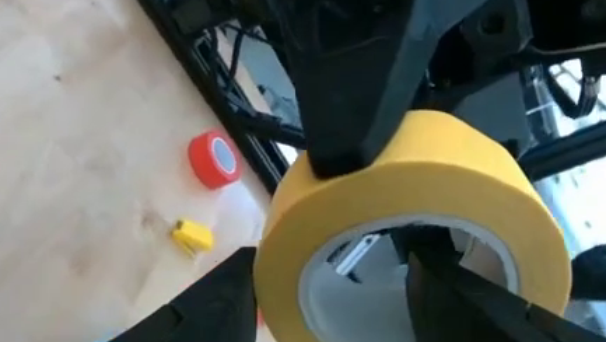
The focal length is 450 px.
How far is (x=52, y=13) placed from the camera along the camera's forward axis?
0.364m

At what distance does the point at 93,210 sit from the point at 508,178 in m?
0.309

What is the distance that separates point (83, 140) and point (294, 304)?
30.0cm

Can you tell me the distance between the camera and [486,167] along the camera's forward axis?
0.084 m

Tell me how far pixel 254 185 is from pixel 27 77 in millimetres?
313

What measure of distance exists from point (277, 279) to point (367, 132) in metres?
0.036

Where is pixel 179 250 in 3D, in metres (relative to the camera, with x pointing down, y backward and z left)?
(0.070, -0.398, 0.110)

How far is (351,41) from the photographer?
0.339ft

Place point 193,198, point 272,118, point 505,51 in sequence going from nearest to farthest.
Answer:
point 505,51
point 193,198
point 272,118

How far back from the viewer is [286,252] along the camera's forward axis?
0.091m

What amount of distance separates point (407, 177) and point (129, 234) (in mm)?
312

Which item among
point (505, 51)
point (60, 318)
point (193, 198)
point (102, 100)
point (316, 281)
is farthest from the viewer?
point (193, 198)

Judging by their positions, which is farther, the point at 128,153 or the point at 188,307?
the point at 128,153

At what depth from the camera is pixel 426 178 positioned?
8.3cm

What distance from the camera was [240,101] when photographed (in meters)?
0.567

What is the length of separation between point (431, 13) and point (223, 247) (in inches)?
15.42

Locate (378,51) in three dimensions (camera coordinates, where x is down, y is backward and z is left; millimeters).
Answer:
(-25, -98, -16)

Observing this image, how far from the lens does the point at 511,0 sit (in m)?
0.133

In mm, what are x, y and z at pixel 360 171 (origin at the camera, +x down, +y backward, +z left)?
(0, -84, -10)

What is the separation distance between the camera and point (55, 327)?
26.4 centimetres

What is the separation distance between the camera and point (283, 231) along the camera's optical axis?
0.089 meters

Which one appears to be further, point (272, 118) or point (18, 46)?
point (272, 118)

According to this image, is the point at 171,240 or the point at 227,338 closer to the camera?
the point at 227,338
